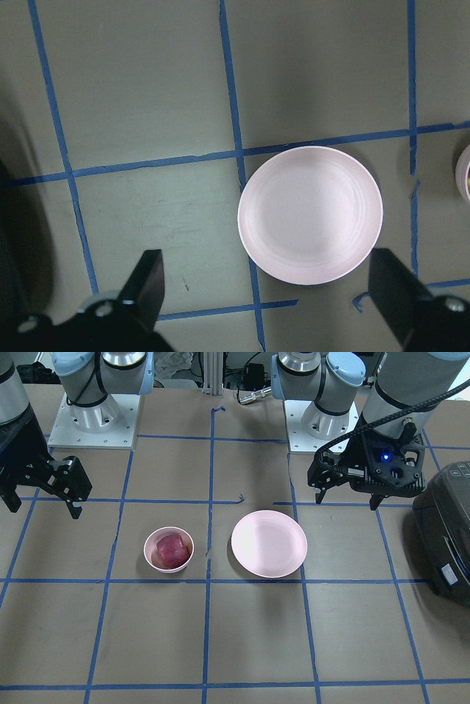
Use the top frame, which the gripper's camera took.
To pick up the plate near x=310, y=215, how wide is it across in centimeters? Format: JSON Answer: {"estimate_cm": 19.9}
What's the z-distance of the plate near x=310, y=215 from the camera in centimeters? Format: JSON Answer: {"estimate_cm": 49.2}
